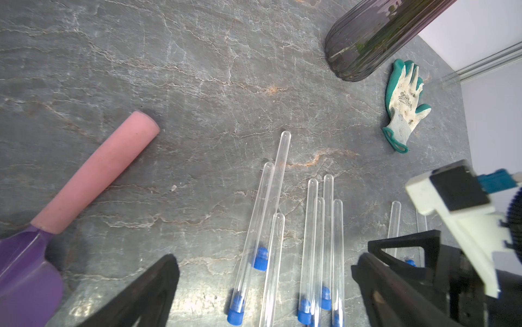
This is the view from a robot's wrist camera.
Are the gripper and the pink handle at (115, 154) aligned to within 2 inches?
No

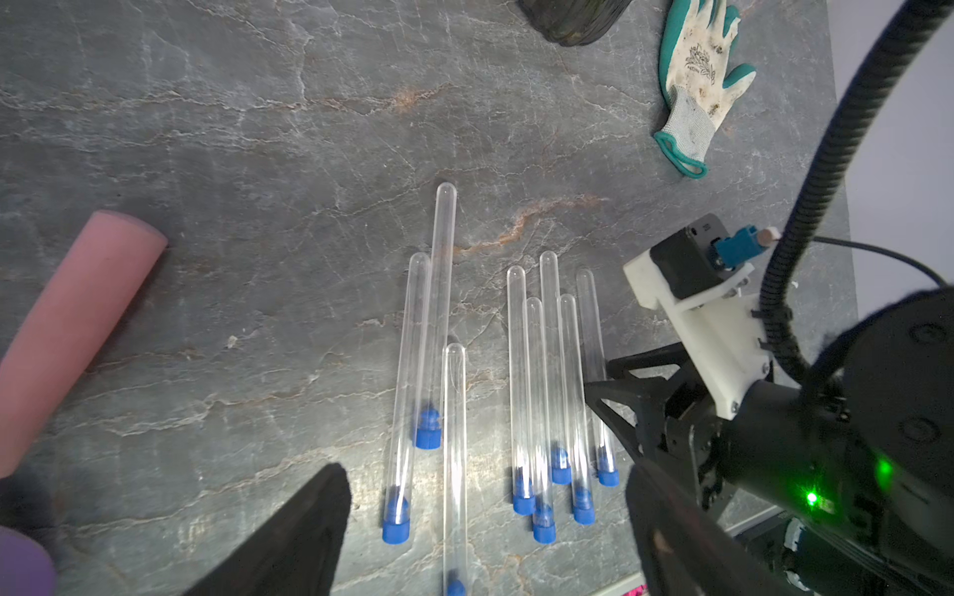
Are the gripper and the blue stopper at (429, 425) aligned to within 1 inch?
No

